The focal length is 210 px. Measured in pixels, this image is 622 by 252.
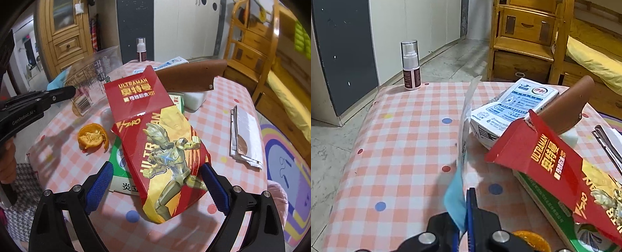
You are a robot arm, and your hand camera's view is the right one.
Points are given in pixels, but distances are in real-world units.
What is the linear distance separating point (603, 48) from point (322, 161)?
2489mm

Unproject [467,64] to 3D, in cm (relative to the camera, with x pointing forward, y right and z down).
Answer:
(177.2, 1.3, -54.3)

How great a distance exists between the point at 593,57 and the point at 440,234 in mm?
1406

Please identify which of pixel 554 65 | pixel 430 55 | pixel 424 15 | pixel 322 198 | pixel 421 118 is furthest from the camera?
pixel 430 55

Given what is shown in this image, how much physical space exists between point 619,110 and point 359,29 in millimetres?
1713

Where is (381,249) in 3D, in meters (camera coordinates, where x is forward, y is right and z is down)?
(0.148, -0.076, 0.107)

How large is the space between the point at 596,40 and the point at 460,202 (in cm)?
236.3

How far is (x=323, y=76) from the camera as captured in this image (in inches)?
31.52

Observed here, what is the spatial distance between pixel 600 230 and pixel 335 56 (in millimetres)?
1112

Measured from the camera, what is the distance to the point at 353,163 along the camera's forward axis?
235 mm

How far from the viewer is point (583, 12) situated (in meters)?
1.98

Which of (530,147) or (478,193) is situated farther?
(478,193)

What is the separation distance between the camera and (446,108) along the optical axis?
0.34 metres

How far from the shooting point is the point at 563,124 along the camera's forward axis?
0.23 meters

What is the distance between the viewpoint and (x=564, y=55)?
3.799ft

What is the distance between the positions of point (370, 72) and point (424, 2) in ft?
2.62

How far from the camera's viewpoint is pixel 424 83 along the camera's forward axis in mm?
420

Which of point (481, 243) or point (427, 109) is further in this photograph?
point (427, 109)

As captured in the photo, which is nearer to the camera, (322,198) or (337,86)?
(322,198)

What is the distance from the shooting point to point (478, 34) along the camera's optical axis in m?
2.60

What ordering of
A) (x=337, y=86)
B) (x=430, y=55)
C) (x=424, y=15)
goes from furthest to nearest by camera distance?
1. (x=430, y=55)
2. (x=424, y=15)
3. (x=337, y=86)

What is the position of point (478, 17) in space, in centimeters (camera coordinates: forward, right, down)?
(247.7, 16.8, -145.0)

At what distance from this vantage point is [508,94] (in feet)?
0.88
